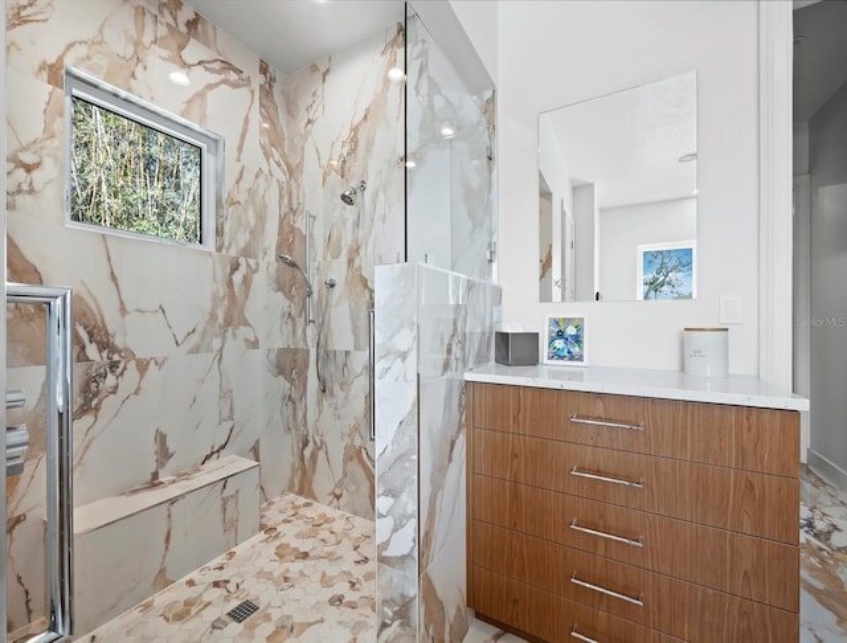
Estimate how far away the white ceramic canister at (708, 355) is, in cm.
146.7
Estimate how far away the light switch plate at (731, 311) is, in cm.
156.9
